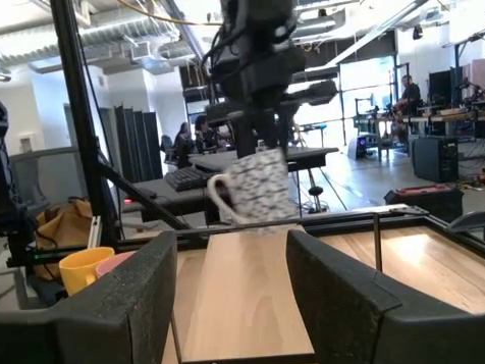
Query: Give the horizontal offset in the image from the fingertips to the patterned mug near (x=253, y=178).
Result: Right by 5.5 cm.
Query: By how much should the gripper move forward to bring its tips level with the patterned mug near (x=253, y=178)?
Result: About 31.8 cm.
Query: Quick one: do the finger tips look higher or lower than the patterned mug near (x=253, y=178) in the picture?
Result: Lower.
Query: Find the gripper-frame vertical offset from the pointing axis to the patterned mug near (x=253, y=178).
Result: Down by 9.1 cm.
